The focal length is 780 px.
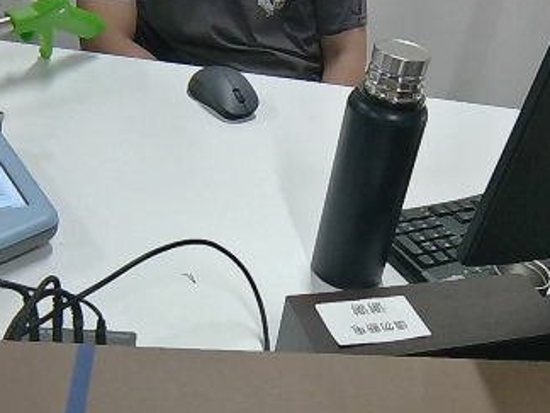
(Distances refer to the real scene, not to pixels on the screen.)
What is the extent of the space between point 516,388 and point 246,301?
27.5 centimetres

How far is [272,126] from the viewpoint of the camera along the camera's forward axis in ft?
3.286

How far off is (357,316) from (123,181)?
13.49 inches

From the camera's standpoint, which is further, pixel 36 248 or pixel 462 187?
pixel 462 187

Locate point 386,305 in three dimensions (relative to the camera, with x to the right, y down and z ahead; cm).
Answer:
(8.8, 7.8, 61.2)

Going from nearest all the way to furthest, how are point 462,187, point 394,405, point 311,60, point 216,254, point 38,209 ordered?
point 394,405 < point 38,209 < point 216,254 < point 462,187 < point 311,60

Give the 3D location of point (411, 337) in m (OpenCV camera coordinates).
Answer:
(0.103, 0.099, 0.582)

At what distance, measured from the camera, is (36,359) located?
1.506ft

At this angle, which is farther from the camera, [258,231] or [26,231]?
[258,231]

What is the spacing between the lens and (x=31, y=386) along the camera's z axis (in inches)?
17.35

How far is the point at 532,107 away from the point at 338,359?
199 millimetres

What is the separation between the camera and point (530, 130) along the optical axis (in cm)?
48.7

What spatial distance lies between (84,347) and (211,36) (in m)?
0.917

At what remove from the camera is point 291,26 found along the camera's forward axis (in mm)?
1362

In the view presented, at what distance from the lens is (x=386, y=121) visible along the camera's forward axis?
25.34 inches

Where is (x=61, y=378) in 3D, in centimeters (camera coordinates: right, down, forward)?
(-11.9, 9.7, 44.9)

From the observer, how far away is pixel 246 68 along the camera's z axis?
53.14 inches

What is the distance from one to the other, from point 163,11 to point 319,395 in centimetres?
96.0

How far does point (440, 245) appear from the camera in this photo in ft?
2.593

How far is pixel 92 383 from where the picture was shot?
0.450 metres

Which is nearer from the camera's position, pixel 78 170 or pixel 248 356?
pixel 248 356

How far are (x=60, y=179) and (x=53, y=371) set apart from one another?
39.5cm

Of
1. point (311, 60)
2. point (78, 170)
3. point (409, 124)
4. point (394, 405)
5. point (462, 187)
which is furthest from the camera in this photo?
point (311, 60)
